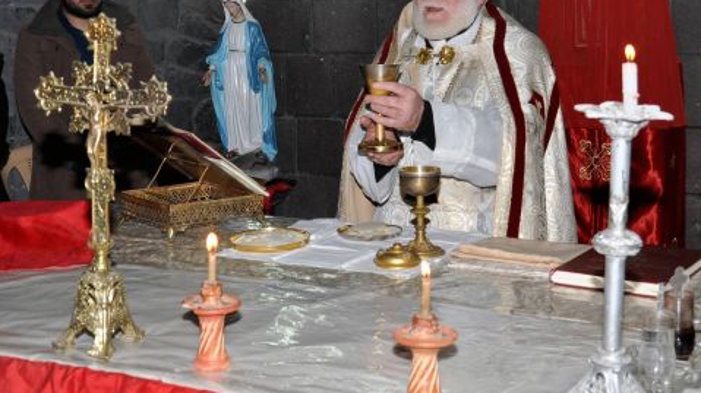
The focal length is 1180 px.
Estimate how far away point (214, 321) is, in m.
2.213
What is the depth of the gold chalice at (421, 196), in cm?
295.3
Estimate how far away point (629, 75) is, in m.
1.770
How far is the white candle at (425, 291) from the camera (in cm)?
196.2
